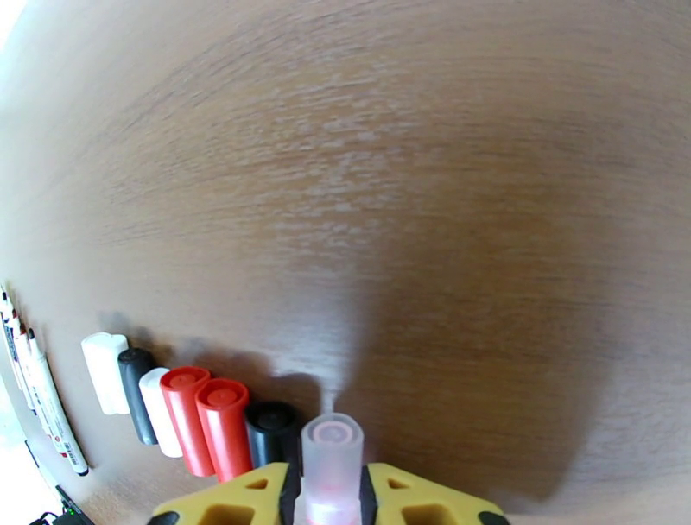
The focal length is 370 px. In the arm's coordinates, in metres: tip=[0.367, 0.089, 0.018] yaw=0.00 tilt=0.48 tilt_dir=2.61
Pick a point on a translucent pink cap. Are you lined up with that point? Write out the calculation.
Translucent pink cap: pixel (332, 438)
Where the gripper would land: (346, 469)
Offset right in the picture ≈ -0.004 m
Offset up in the picture ≈ 0.009 m
Picture right, in the arm's axes = (cos(yaw), sin(yaw)) = (cos(0.00), sin(0.00)) = (1.000, 0.000)
Picture up, in the arm's axes = (-sin(yaw), cos(yaw)) = (0.000, 1.000)
Move = offset right × picture right + offset up × picture up = -0.004 × (1.000, 0.000) + 0.009 × (0.000, 1.000) = (-0.004, 0.009) m
Target = tip + move = (0.367, 0.089) + (-0.004, 0.009) = (0.363, 0.098) m
Distance to move = √((-0.004)² + 0.009²) = 0.010 m
Lined up (within 0.02 m)? 0.010 < 0.02, so yes
